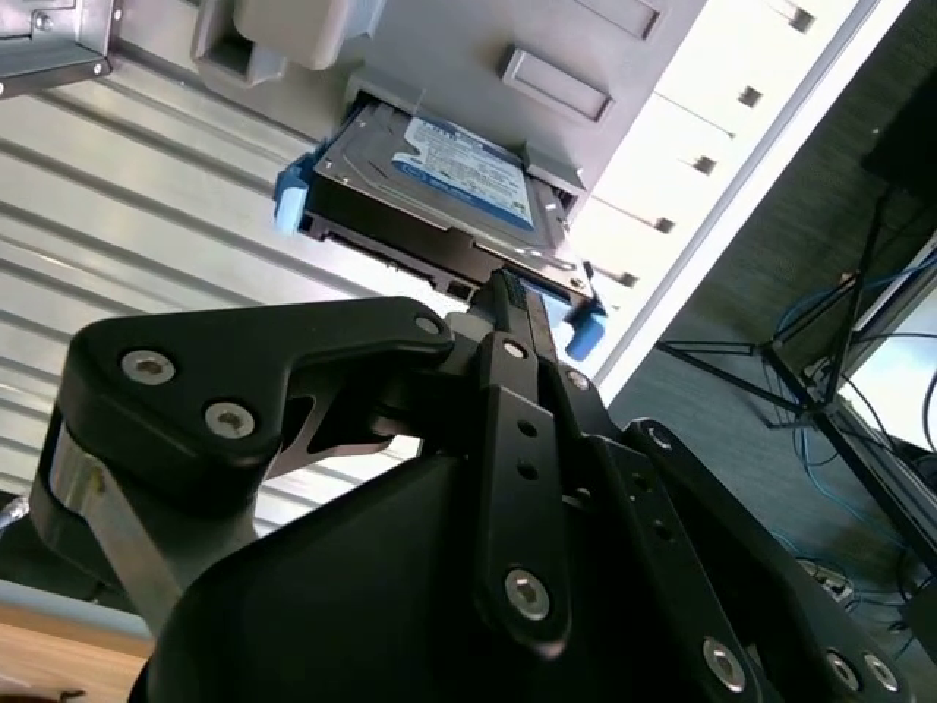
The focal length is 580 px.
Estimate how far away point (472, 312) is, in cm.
15.3
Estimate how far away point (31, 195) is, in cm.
34.0
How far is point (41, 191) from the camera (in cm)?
33.8
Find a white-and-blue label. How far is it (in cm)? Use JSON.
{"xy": [454, 161], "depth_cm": 24.4}
